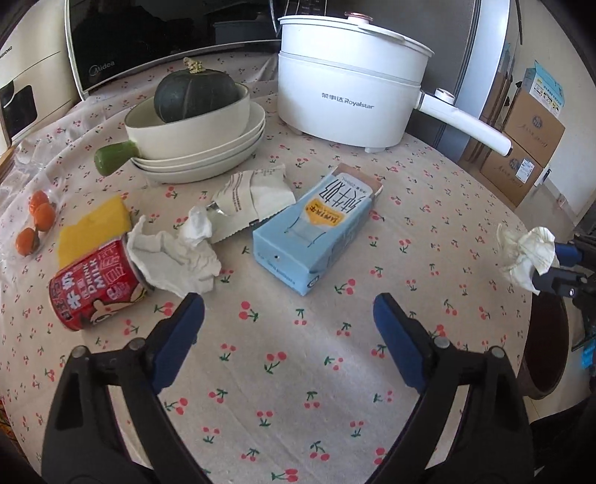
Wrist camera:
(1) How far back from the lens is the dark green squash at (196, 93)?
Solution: About 7.3 inches.
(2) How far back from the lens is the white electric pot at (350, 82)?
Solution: About 8.5 inches.
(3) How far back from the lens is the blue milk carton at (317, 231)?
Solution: About 5.9 inches.
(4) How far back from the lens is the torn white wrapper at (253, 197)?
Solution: About 7.0 inches.
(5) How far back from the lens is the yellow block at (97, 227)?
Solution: About 6.1 inches.
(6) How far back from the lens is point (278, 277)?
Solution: About 6.2 inches.
